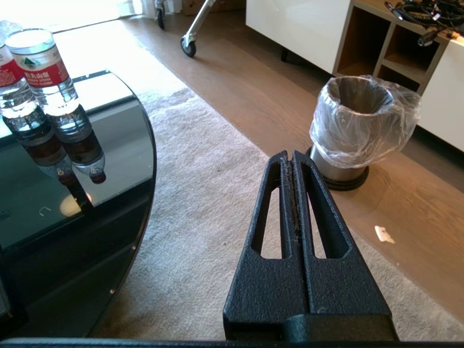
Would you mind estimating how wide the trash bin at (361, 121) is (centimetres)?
approximately 26.5 cm
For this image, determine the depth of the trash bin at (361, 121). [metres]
approximately 0.842 m
